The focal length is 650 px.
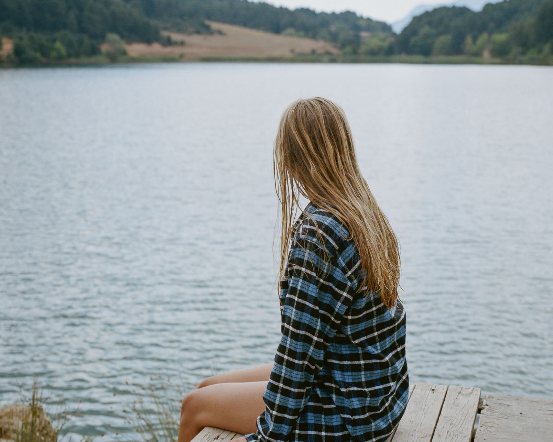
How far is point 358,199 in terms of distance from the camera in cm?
253

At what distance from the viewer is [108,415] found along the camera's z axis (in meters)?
6.85

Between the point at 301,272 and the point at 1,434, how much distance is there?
3861 millimetres

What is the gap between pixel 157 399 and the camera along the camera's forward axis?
619cm

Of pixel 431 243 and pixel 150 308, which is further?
pixel 431 243

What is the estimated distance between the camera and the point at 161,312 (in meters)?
9.55

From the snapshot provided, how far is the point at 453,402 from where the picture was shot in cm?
312

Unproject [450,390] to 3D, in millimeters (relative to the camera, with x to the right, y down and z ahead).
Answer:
(870, 853, 3268)

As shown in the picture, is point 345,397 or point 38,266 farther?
point 38,266

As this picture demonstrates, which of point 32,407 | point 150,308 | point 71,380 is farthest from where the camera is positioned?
point 150,308

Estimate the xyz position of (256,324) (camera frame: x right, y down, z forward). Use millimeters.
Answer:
(-283, 1465, 9231)

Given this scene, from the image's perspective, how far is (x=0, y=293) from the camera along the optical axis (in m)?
10.2

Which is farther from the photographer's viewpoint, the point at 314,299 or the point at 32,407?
the point at 32,407

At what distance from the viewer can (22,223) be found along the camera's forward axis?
14228 millimetres

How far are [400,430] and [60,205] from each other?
1442cm

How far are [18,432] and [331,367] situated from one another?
2.86m

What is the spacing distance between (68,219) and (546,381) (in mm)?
10685

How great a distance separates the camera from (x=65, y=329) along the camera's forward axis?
29.3 feet

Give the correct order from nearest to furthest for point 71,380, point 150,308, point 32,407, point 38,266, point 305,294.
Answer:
point 305,294, point 32,407, point 71,380, point 150,308, point 38,266

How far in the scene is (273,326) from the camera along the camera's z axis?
923cm

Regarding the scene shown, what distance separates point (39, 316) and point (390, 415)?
25.3 ft

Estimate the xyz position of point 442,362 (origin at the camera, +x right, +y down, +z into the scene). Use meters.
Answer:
(2.06, 1.76, 8.08)

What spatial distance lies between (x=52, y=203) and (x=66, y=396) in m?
9.84
